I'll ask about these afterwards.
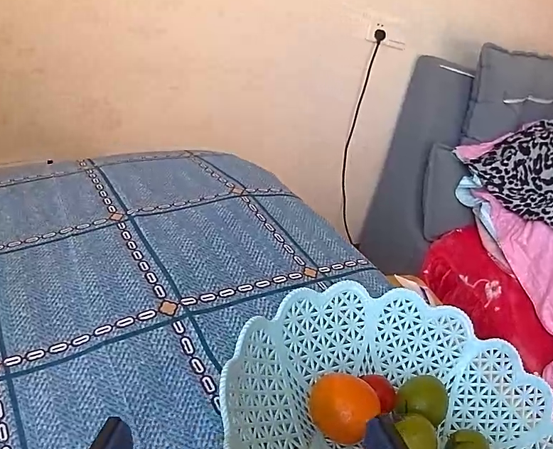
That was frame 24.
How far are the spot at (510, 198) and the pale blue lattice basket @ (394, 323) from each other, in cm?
117.4 cm
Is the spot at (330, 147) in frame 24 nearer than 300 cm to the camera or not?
yes
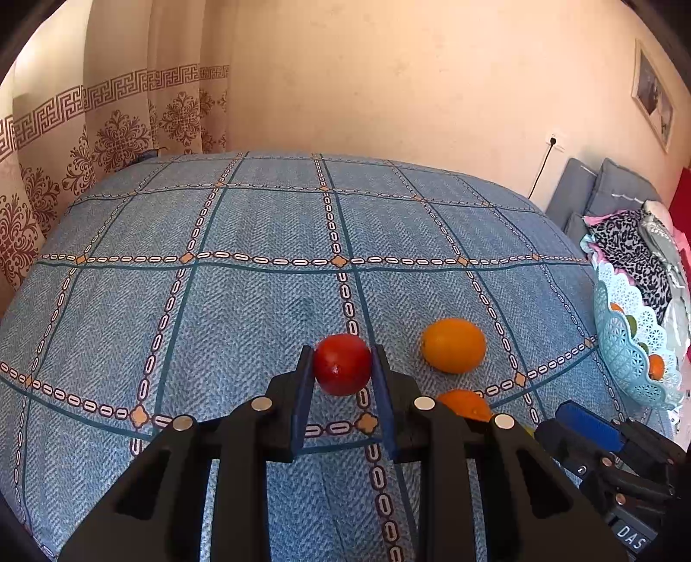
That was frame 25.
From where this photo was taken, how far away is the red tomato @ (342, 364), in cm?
10.9 cm
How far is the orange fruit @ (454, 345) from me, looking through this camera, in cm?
14.6 cm
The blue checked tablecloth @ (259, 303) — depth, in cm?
17.4 cm
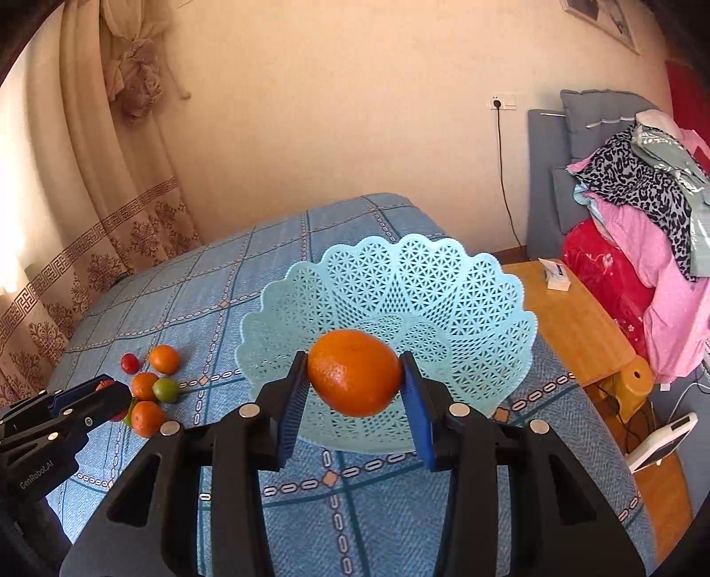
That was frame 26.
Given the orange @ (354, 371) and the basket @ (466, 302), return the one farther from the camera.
the basket
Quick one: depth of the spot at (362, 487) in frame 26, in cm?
14.0 cm
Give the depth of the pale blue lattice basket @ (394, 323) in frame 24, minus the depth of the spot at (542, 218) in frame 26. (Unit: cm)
-86.9 cm
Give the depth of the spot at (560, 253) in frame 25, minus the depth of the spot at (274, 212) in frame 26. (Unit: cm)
-84.5 cm
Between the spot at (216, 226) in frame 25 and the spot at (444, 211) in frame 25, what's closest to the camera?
the spot at (216, 226) in frame 25
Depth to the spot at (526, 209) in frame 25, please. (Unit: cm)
38.2 cm
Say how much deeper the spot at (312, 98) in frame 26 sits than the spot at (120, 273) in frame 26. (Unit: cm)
28.0 cm
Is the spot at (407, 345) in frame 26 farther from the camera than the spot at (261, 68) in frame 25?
no
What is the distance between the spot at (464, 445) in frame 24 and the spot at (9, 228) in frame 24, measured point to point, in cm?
38.8 cm
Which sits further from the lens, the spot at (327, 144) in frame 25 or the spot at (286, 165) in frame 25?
the spot at (327, 144) in frame 25
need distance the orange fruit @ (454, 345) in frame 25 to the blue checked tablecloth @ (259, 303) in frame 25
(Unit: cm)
12.8 cm
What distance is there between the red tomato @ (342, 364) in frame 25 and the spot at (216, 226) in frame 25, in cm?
18.1 cm
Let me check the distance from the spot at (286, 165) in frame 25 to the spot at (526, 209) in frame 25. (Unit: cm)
41.4 cm
